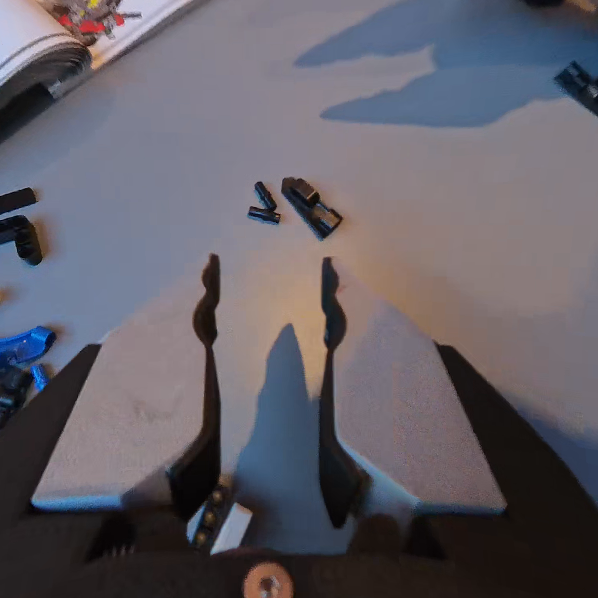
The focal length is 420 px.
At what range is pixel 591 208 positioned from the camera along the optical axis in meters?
0.243

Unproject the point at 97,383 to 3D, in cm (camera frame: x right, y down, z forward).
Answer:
(-4.1, 1.7, 8.1)

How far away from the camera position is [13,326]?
17.8 centimetres

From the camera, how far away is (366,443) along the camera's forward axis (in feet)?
0.238

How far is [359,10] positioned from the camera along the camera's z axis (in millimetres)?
267

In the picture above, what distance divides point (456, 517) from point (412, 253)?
16.8 centimetres

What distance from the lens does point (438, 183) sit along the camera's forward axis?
0.768 ft

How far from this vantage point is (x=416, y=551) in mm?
67

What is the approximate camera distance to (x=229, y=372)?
0.611 feet

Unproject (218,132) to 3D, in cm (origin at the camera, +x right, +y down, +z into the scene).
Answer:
(-4.5, -9.1, 22.5)

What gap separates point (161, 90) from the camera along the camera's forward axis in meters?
0.228

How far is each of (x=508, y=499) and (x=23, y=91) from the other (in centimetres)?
27.4

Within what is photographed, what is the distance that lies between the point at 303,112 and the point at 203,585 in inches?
9.20

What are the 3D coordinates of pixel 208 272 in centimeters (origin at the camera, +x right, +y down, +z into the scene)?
(-2.8, -0.8, 12.4)

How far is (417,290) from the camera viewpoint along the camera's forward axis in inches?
8.36
